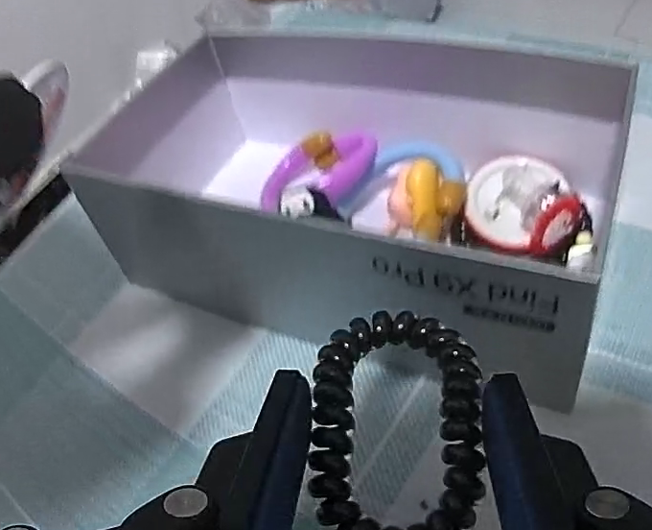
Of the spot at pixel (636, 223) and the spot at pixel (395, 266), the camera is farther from the spot at pixel (636, 223).
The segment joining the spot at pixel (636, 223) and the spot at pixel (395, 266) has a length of 4.5 inches.
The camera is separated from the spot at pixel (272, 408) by 4.1 inches.
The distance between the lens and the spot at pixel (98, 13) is 37.3 inches.
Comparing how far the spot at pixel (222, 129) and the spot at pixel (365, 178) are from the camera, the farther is the spot at pixel (222, 129).
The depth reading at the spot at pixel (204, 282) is 8.0 inches.
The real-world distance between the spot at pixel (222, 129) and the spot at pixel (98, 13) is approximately 34.0 inches.
